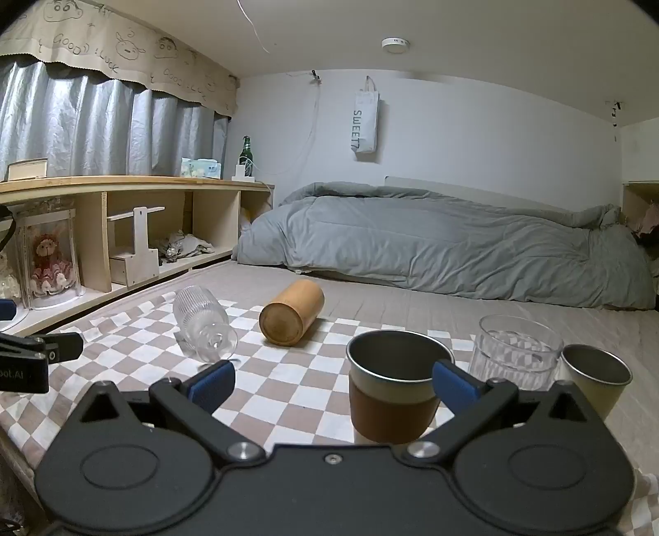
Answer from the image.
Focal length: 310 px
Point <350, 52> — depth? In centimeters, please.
~112.2 centimeters
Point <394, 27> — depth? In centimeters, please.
~86.8 centimeters
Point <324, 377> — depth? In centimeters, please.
~37.8 centimeters
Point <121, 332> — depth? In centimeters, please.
~41.3 centimeters
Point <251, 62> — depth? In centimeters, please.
~122.5 centimeters
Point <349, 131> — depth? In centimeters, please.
~139.5 centimeters
